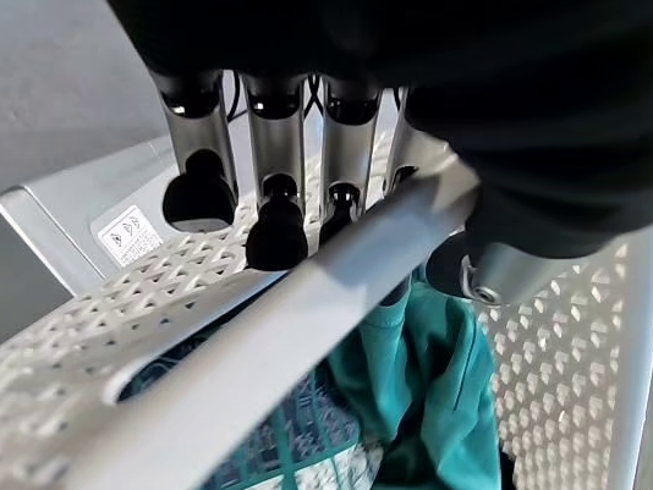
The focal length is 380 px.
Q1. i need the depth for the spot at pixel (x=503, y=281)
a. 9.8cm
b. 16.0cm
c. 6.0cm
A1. a

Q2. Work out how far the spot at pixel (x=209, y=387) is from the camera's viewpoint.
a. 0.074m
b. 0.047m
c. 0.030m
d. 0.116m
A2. a

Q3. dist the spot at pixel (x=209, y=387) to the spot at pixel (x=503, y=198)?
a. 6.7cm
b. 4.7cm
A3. a

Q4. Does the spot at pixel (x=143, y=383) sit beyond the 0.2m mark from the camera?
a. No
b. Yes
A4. a

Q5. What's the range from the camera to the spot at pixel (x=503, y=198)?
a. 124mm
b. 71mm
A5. b

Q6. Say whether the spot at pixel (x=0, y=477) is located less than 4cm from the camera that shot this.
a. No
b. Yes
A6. a

